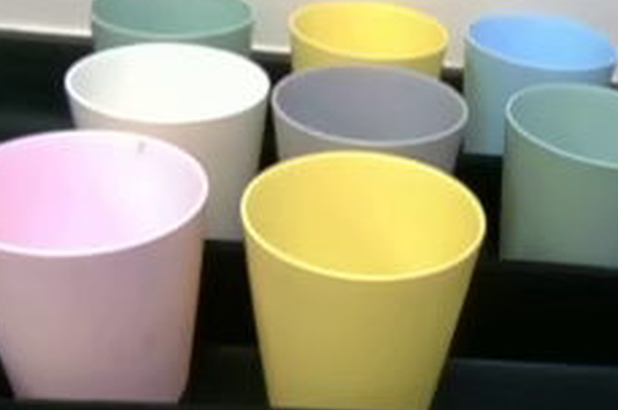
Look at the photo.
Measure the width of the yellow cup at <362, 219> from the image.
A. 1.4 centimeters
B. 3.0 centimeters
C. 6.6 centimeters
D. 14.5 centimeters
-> C.
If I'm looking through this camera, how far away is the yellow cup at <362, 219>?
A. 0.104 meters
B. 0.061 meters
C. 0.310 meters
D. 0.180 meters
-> C.
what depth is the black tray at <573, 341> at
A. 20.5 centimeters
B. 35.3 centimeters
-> B.
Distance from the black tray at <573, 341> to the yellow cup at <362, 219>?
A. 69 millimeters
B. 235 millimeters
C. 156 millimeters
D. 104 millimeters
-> D.
